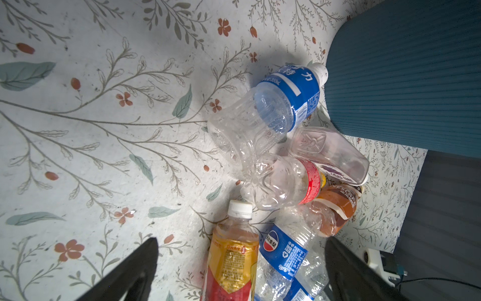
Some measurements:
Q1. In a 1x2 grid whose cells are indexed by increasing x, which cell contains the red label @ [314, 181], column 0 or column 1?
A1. column 1

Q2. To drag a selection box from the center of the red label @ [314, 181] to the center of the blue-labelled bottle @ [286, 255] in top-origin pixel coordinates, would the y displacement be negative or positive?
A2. positive

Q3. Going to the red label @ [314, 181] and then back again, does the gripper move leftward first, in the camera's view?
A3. no

